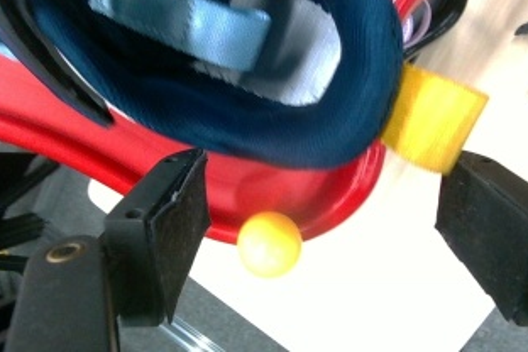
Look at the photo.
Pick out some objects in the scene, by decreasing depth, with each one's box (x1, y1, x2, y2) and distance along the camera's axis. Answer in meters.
- orange ball: [237, 212, 303, 278], 0.165 m
- yellow block: [381, 64, 487, 174], 0.079 m

